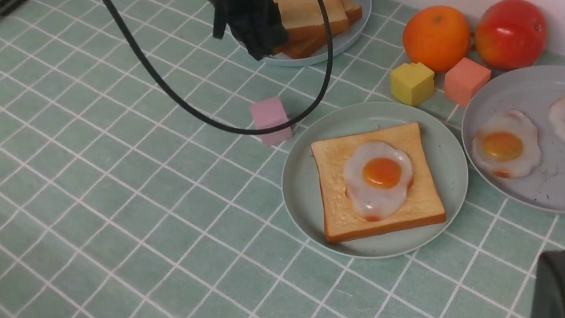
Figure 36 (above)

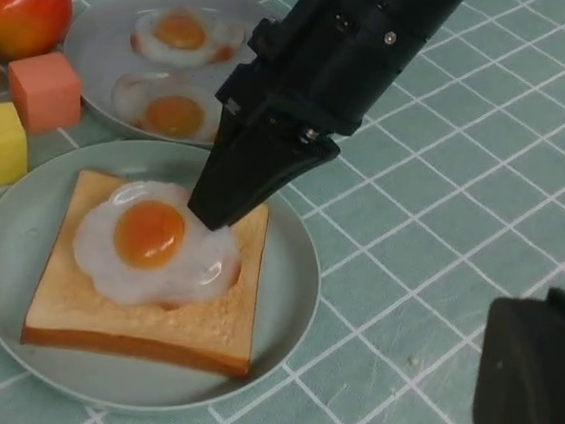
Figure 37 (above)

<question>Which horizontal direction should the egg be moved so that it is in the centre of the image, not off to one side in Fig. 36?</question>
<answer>Left.</answer>
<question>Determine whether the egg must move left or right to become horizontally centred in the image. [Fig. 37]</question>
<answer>Right.</answer>
